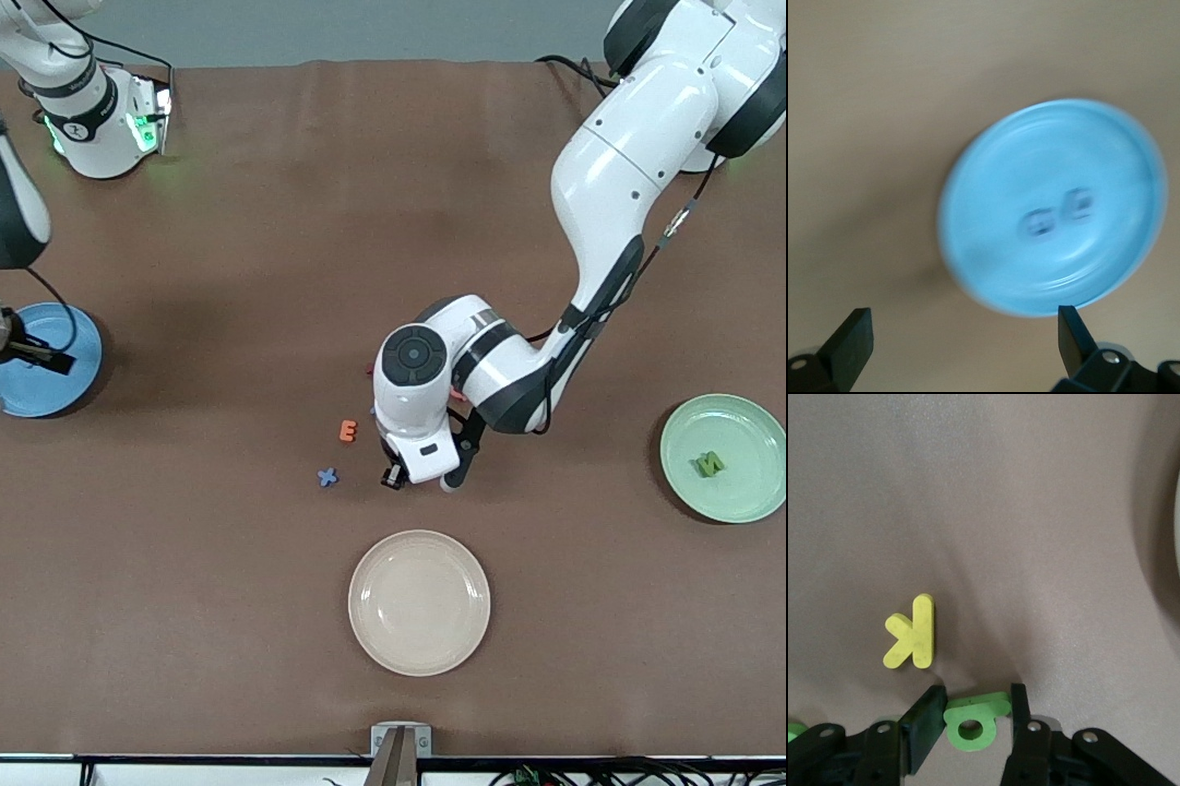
Query: In this picture, how far from the camera is the chunky green foam letter at pixel [973, 719]? Round it.
Result: Roughly 0.16 meters.
Query: Tell me the distance between the chunky green foam letter at pixel [973, 719] and the point at [1059, 489]. Round it.
Result: Roughly 0.12 meters.
Query: From the viewpoint of this shot, is the point at [1078, 599] under 0.2 meters away?
Result: Yep.
Query: what is distance of the point at [1152, 743] to the camera
Round it.
Result: Roughly 0.16 meters.
Query: Say the depth of the point at [1103, 535]. Round it.
Result: Roughly 0.15 meters.
Query: In this picture, how far from the camera is the point at [1030, 475]? Round it.
Result: Roughly 0.14 meters.
Query: Depth of the point at [1059, 489] from the viewer? Round it.
Result: Roughly 0.14 meters.
